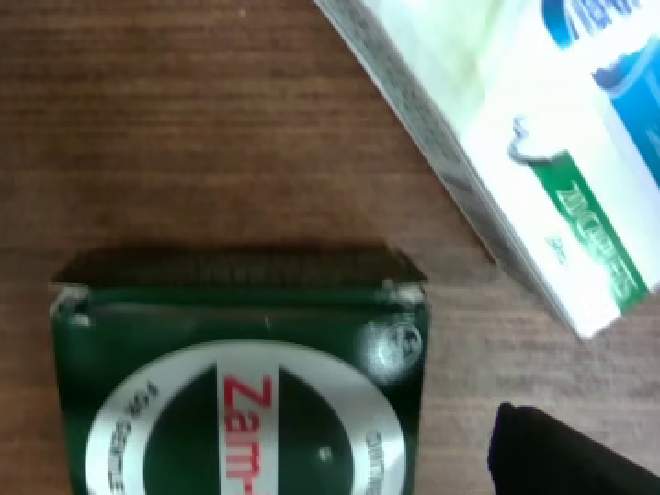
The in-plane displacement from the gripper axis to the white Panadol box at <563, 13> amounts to 0.043 m to the right and 0.062 m up.
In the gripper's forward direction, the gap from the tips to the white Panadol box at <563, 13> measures 0.012 m.
